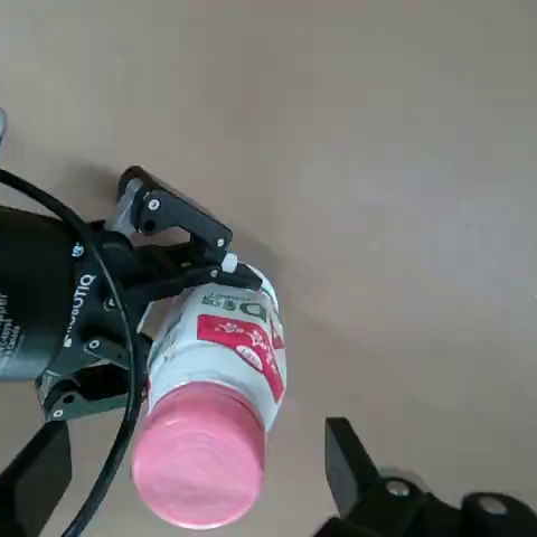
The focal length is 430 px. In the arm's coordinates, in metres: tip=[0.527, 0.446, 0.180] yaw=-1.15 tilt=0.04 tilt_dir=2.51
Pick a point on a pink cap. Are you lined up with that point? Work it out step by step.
Pink cap: at (200, 459)
Where the gripper would land: (201, 422)
Error right in the picture ≈ 0.003 m
Error up in the picture ≈ 0.003 m
Picture right, in the arm's axes = (cos(yaw), sin(yaw)) = (cos(-1.15), sin(-1.15)) = (0.408, -0.913)
Picture up, in the arm's axes = (-sin(yaw), cos(yaw)) = (0.913, 0.408)
Move = error right × picture right + error up × picture up = 0.003 × (0.408, -0.913) + 0.003 × (0.913, 0.408) = (0.004, -0.002) m
Target = tip + move = (0.527, 0.446) + (0.004, -0.002) = (0.531, 0.444) m
Distance to move = √(0.004² + (-0.002)²) = 0.004 m
Lined up (within 0.02 m)? 0.004 < 0.02, so yes
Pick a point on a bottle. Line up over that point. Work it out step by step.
Bottle: at (220, 341)
Where the gripper would land: (201, 422)
Error right in the picture ≈ 0.007 m
Error up in the picture ≈ 0.025 m
Picture right, in the arm's axes = (cos(yaw), sin(yaw)) = (cos(-1.15), sin(-1.15)) = (0.408, -0.913)
Picture up, in the arm's axes = (-sin(yaw), cos(yaw)) = (0.913, 0.408)
Move = error right × picture right + error up × picture up = 0.007 × (0.408, -0.913) + 0.025 × (0.913, 0.408) = (0.026, 0.004) m
Target = tip + move = (0.527, 0.446) + (0.026, 0.004) = (0.553, 0.450) m
Distance to move = √(0.026² + 0.004²) = 0.026 m
Lined up before the move (within 0.02 m)? 0.026 ≥ 0.02, so no
